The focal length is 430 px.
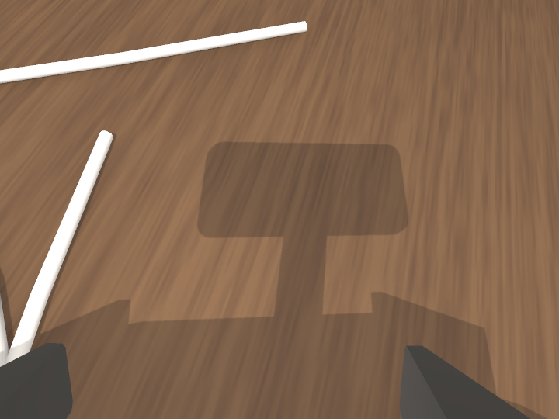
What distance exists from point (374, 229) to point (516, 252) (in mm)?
55

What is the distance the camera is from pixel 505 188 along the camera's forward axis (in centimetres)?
17.7

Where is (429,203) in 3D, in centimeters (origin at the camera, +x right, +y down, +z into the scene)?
(5.9, -0.2, 16.7)

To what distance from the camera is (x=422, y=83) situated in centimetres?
20.4

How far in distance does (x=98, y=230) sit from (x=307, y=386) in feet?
0.274

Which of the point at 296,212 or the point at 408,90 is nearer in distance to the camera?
the point at 296,212

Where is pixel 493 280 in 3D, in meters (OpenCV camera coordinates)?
(0.076, 0.025, 0.153)

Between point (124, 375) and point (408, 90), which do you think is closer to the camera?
point (124, 375)

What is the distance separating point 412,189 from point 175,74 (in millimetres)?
111

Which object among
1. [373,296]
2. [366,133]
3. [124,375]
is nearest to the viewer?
[124,375]

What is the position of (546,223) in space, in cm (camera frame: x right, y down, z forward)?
(10.6, 0.5, 17.0)

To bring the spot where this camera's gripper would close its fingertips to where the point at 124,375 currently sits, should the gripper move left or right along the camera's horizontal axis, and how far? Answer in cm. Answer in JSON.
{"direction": "left", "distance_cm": 3.4}

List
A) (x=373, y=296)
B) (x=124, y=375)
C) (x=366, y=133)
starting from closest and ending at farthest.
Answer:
(x=124, y=375), (x=373, y=296), (x=366, y=133)

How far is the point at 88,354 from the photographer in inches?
4.82

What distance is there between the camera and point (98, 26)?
0.637 ft

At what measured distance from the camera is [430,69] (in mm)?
211

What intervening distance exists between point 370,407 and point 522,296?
70 mm

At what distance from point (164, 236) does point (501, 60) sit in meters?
0.193

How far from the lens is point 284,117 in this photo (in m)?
0.181

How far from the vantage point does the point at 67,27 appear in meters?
0.191

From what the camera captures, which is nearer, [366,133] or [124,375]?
[124,375]

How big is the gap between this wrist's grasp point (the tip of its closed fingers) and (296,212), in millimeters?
73

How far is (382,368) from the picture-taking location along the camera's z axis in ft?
0.432

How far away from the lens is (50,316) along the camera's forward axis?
0.126 m

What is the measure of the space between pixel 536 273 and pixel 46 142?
186 mm

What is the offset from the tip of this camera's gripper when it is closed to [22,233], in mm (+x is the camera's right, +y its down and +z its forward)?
(-73, -29, 43)
